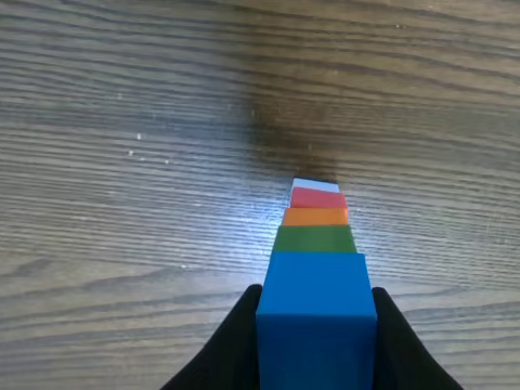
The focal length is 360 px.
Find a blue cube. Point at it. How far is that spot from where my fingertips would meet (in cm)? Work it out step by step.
Where the fingertips would meet: pixel (312, 307), depth ~ 9.9 cm
Blue cube: pixel (316, 319), depth ~ 7.4 cm
Ahead = object depth - fingertip depth = 7.4 - 9.9 = -2.5 cm
Right of the fingertips ~ 0.1 cm
Down from the fingertips ~ -0.5 cm
Distance = sqrt(ahead**2 + right**2 + down**2) = sqrt((-2.5)**2 + 0.1**2 + (-0.5)**2) = 2.6 cm
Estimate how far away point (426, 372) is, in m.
0.061
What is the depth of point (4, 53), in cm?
18.6
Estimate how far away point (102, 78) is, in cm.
18.9
